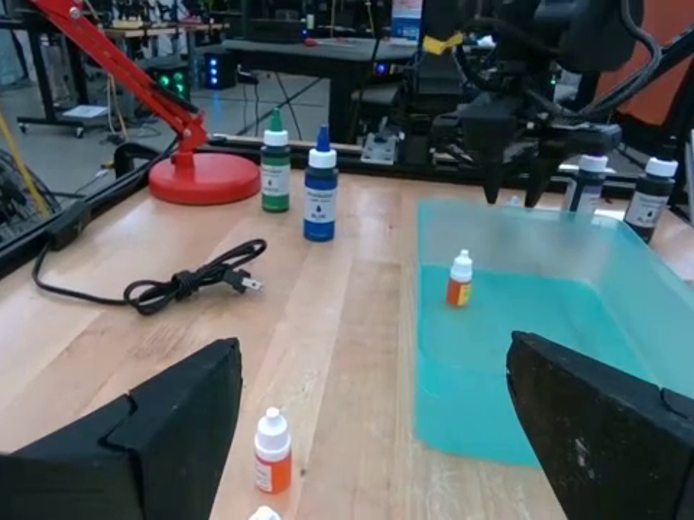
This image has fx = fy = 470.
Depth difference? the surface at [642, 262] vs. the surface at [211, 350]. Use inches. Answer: Approximately 12.0 inches.
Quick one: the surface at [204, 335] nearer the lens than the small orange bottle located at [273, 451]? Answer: No.
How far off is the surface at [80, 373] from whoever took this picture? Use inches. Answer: Approximately 12.6 inches.
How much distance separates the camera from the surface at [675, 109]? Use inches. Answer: Approximately 26.3 inches.
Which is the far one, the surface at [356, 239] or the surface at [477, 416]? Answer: The surface at [356, 239].
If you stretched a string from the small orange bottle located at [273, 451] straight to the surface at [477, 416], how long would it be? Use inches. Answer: Approximately 4.5 inches.
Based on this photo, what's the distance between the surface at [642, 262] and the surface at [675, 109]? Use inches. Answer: Approximately 15.9 inches.
